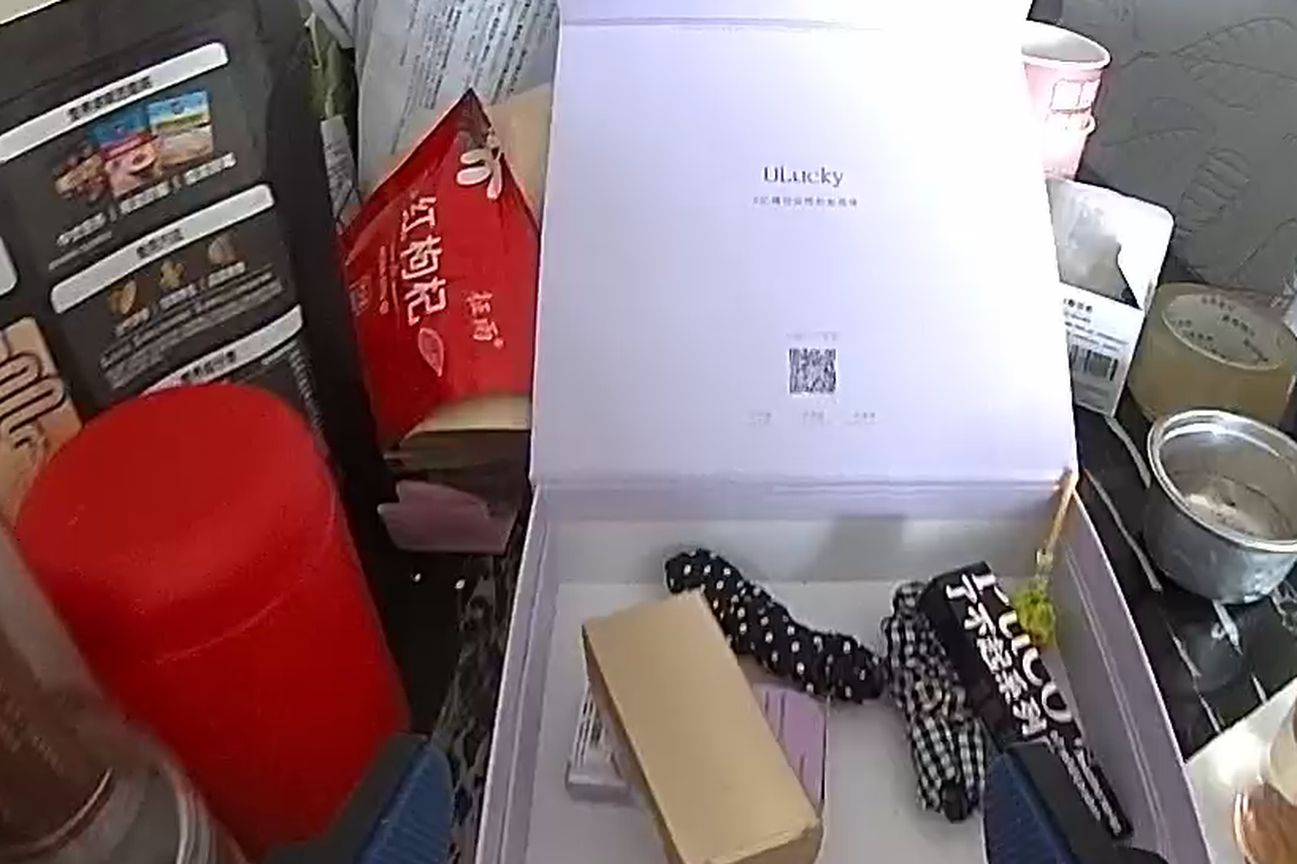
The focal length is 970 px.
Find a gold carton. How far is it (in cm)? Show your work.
Position in the image: (714, 756)
Opposite edges: (627, 775), (763, 715)
Size in pixels = √((763 - 627)² + (775 - 715)²) = 149 px
True size ≈ 4.7 cm
Distance from the camera = focal length × true size / size in pixels = 970 × 4.7 / 149 = 30.6 cm
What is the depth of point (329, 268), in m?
0.343
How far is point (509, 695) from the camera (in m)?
0.313
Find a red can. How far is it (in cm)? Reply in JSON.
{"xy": [191, 598], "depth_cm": 22.6}
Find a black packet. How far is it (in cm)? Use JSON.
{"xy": [1015, 677], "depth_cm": 33.1}
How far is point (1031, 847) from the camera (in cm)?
9.5
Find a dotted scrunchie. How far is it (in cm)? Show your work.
Position in the image: (777, 630)
Opposite edges: (664, 565), (878, 698)
Size in pixels = √((878 - 664)² + (698 - 565)²) = 252 px
True size ≈ 10.2 cm
Distance from the camera = focal length × true size / size in pixels = 970 × 10.2 / 252 = 39.3 cm
